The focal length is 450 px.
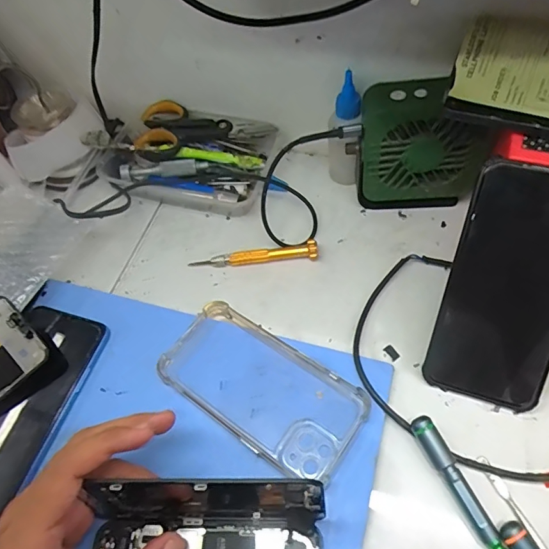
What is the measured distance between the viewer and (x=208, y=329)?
0.367 meters

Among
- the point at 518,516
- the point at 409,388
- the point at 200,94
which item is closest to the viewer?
the point at 518,516

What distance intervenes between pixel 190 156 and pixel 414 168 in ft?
0.701

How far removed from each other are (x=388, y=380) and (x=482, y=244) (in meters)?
0.119

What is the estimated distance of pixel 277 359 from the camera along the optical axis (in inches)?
13.76

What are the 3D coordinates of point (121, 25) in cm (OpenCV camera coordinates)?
(-13.7, -22.2, 40.0)

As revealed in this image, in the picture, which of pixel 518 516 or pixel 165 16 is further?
pixel 165 16

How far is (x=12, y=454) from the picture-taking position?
34.9 centimetres

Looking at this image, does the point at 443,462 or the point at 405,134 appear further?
the point at 405,134

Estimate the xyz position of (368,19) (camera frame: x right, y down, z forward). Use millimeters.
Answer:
(74, -202, 357)

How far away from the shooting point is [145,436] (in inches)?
10.15

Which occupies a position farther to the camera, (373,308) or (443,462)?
(373,308)

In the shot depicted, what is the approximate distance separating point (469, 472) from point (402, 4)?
34.2 cm

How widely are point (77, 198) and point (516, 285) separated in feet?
1.345

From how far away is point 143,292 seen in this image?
39.9 cm

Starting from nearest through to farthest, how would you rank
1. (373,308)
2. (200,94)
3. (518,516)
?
(518,516) < (373,308) < (200,94)

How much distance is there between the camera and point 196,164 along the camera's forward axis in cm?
43.8

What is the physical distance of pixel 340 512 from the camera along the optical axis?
0.292 meters

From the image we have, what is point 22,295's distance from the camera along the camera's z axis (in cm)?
35.8

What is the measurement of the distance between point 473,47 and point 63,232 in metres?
0.353

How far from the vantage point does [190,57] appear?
18.94 inches

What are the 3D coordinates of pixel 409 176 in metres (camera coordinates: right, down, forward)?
(0.117, -0.085, 0.394)
